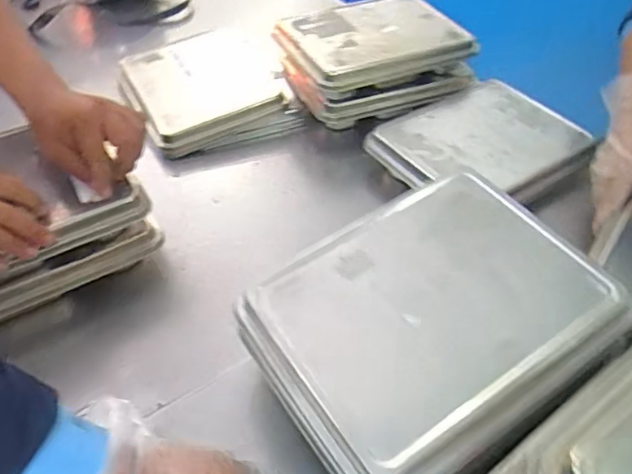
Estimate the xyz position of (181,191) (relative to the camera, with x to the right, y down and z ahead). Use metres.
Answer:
(-0.194, -0.065, 0.795)

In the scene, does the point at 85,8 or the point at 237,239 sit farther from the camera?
the point at 85,8

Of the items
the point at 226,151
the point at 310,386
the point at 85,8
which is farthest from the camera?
the point at 85,8

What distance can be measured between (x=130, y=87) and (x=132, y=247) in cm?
44.1

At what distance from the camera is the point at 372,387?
1.379 feet

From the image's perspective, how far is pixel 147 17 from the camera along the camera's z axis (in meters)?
1.223

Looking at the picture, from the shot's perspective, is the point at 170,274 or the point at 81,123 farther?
the point at 170,274

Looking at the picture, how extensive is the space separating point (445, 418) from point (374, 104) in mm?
596

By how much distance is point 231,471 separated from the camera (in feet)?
1.362

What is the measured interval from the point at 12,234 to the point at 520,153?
0.650 meters

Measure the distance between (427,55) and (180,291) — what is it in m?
0.509

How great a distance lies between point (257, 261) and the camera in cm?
71.7

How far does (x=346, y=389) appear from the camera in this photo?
41.9cm

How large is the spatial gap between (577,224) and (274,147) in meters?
0.466

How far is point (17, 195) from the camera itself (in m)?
0.558

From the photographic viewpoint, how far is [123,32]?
1.194 meters

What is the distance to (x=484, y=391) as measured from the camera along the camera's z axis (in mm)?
406

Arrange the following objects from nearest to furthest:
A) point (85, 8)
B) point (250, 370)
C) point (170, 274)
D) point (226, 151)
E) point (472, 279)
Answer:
point (472, 279), point (250, 370), point (170, 274), point (226, 151), point (85, 8)

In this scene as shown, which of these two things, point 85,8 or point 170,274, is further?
point 85,8

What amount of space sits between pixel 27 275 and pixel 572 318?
1.810 ft

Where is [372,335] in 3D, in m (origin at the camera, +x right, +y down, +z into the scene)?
(0.046, 0.080, 0.451)

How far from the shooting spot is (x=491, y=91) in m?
0.885

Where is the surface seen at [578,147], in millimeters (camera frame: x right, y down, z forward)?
(379, -129, 797)
